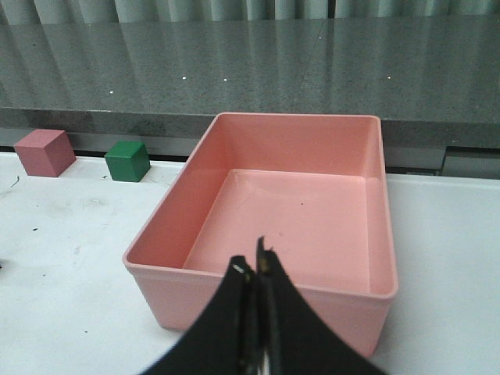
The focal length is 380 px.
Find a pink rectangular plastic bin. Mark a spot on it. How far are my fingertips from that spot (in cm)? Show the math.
Where the fingertips would meet: at (257, 284), depth ≈ 11.7 cm
Pink rectangular plastic bin: at (298, 180), depth ≈ 59.9 cm
Forward = object depth − fingertip depth = 59.9 − 11.7 = 48.2 cm
Right of the fingertips ≈ 7.6 cm
Down from the fingertips ≈ -2.9 cm
Straight-line distance = √(forward² + right² + down²) = √(48.2² + 7.6² + (-2.9)²) = 48.9 cm
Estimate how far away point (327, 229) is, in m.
0.504
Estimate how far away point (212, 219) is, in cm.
53.4
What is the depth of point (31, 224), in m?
0.568
